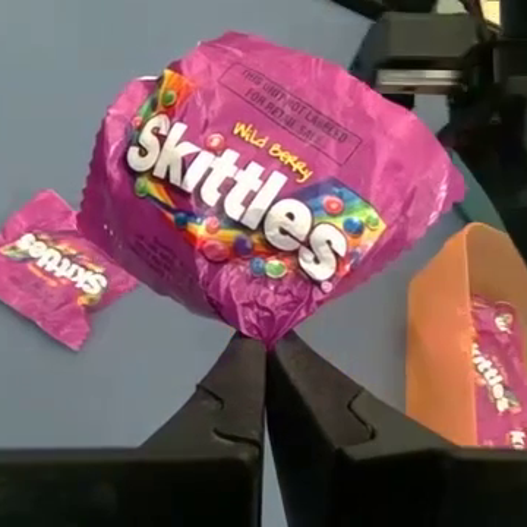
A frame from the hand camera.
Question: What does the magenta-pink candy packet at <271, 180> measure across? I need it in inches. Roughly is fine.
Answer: Somewhere near 3 inches.

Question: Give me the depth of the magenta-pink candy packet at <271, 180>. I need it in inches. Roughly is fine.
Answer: Close to 4 inches.

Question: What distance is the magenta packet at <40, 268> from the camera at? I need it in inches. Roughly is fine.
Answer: 11 inches.

